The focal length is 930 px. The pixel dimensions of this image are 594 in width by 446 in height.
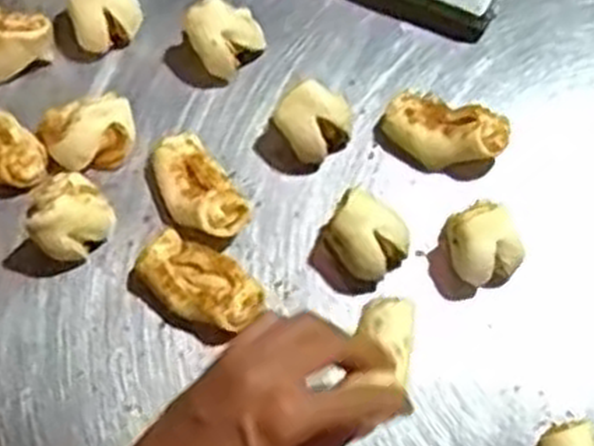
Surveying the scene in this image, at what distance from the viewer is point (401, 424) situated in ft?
2.00

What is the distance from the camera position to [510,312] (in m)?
0.65

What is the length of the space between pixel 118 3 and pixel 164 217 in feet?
0.56

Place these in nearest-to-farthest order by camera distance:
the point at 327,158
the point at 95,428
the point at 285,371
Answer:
the point at 285,371, the point at 95,428, the point at 327,158

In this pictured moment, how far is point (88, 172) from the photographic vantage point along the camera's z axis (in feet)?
2.24

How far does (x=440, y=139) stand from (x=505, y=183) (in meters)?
0.06

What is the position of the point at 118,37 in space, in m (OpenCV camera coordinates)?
(-0.137, -0.143, 0.726)

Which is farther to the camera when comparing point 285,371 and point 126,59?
point 126,59

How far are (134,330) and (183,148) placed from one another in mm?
133

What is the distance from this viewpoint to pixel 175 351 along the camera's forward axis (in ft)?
2.12

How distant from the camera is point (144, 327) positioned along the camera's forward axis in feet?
2.12

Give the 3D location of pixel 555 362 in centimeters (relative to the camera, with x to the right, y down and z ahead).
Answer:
(17.9, 9.7, 62.9)

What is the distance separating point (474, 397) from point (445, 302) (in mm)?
70

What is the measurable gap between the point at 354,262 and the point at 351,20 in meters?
0.22

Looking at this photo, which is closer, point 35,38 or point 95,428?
point 95,428

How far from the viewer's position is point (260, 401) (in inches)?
17.52

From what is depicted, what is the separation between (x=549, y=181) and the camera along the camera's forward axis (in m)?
0.68

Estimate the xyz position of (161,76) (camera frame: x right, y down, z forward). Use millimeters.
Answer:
(-104, -113, 726)

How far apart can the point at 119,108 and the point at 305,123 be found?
0.13 meters

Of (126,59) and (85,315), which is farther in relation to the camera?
(126,59)

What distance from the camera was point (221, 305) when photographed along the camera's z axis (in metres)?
0.63

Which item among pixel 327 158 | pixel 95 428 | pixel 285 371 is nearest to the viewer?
pixel 285 371

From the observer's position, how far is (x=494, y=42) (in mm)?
719
